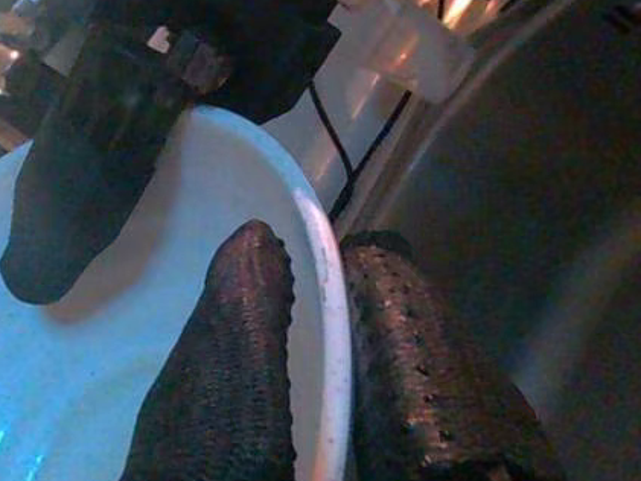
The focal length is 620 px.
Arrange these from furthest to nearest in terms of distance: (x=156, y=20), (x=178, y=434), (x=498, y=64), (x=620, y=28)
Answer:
(x=498, y=64) > (x=620, y=28) > (x=156, y=20) > (x=178, y=434)

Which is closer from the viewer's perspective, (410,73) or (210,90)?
(210,90)

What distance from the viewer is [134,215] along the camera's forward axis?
0.152 metres

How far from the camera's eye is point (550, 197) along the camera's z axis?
19.30 inches

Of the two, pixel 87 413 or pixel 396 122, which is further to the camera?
pixel 396 122

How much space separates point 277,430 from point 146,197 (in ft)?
0.321

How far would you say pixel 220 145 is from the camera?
0.398 feet

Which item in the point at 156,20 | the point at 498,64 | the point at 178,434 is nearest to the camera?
the point at 178,434

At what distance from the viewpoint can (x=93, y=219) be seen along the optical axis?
14.9 centimetres

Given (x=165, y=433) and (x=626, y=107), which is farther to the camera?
(x=626, y=107)

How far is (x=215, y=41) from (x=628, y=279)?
43.8cm

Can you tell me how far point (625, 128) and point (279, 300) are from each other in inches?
16.97

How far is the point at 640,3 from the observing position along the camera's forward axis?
1.199 ft

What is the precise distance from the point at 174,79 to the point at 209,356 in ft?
0.245

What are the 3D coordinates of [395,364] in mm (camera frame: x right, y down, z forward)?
(8, 14, 69)

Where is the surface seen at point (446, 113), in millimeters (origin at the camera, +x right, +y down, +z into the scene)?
(101, -102, 496)

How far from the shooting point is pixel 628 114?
1.419ft

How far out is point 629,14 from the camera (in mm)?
374

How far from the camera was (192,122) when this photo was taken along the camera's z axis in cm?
12.8

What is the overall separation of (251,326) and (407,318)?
0.060 feet

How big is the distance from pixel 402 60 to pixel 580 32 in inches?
5.40

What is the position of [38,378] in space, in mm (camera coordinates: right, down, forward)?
(-80, 40, 169)

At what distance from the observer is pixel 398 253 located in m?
0.088
